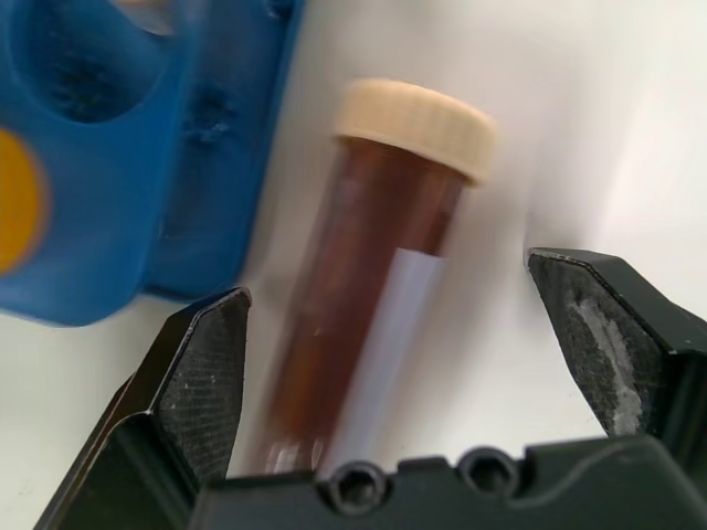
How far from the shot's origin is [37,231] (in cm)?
7.6

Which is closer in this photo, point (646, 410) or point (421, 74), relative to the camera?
point (646, 410)

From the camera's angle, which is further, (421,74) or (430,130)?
(421,74)

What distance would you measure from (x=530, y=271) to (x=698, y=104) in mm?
53

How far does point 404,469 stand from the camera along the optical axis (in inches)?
2.20

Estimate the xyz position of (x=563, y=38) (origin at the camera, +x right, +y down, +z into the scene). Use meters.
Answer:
(0.050, -0.052, 0.098)

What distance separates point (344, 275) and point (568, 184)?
58 millimetres

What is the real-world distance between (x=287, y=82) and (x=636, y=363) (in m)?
0.09

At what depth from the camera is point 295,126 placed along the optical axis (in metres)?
0.10

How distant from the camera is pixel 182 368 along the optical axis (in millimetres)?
70

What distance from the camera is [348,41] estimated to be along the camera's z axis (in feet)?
0.33

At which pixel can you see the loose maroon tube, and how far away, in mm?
(369, 282), 87 mm

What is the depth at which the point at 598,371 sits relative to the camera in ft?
0.25

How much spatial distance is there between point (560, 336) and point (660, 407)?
29 millimetres

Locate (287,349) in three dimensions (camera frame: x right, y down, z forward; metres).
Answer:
(-0.013, 0.018, 0.094)

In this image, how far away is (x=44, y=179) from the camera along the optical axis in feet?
0.25

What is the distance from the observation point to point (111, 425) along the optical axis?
6.0 cm
